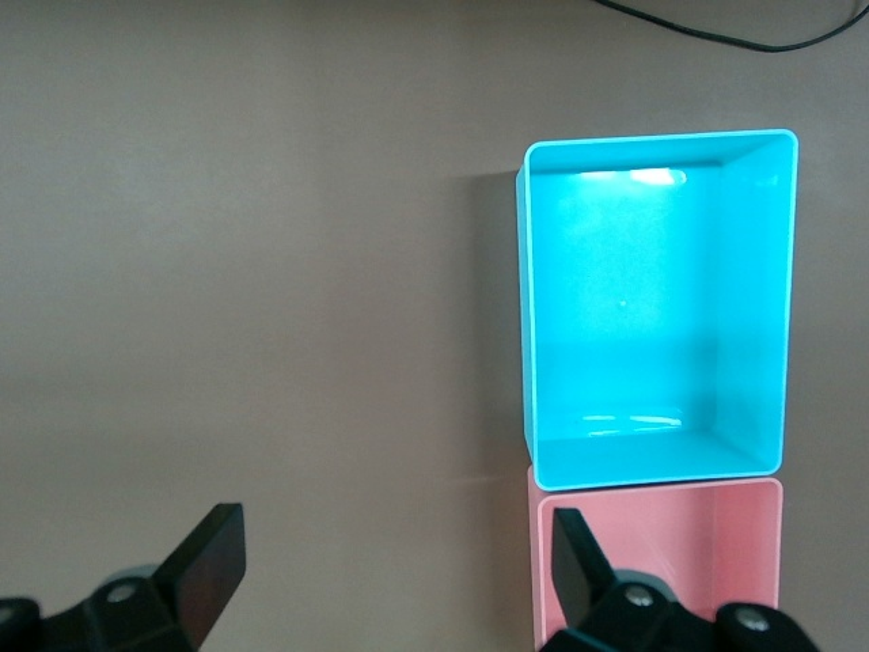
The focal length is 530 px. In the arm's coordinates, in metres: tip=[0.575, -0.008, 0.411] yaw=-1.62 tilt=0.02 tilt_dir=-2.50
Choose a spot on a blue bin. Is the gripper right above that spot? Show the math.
Blue bin: at (652, 469)
Where the gripper would land: (419, 334)
Error right in the picture: about 0.229 m
Error up in the picture: about -0.128 m
Picture right, in the arm's axes = (cos(yaw), sin(yaw)) = (cos(-1.62), sin(-1.62)) = (-0.049, -0.999)
Picture up, in the arm's axes = (-sin(yaw), cos(yaw)) = (0.999, -0.049)
Move = error right * picture right + error up * picture up = 0.229 * (-0.049, -0.999) + (-0.128) * (0.999, -0.049) = (-0.139, -0.222) m
New position = tip + move = (0.575, -0.008) + (-0.139, -0.222) = (0.436, -0.230) m
Distance to move = sqrt((-0.139)^2 + (-0.222)^2) = 0.262 m
Lined up (within 0.02 m)? 0.262 >= 0.02, so no
